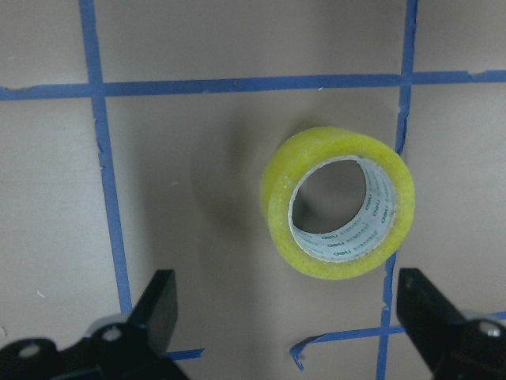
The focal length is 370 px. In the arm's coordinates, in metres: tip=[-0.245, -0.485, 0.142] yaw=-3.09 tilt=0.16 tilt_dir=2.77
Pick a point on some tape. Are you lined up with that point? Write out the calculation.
Tape: pixel (350, 251)
Spot straight below the gripper: (249, 186)
Gap right in the image ≈ 0.075 m
Gap up in the image ≈ -0.047 m
Image right, in the arm's axes = (cos(yaw), sin(yaw)) = (cos(-3.09), sin(-3.09)) = (-0.999, -0.052)
Image up, in the arm's axes = (-sin(yaw), cos(yaw)) = (0.052, -0.999)
Move = gap right × image right + gap up × image up = 0.075 × (-0.999, -0.052) + (-0.047) × (0.052, -0.999) = (-0.077, 0.043) m
New position = tip + move = (-0.245, -0.485) + (-0.077, 0.043) = (-0.322, -0.442) m
Length of the move = √((-0.077)² + 0.043²) = 0.088 m
Lined up (within 0.02 m)? 0.088 ≥ 0.02, so no
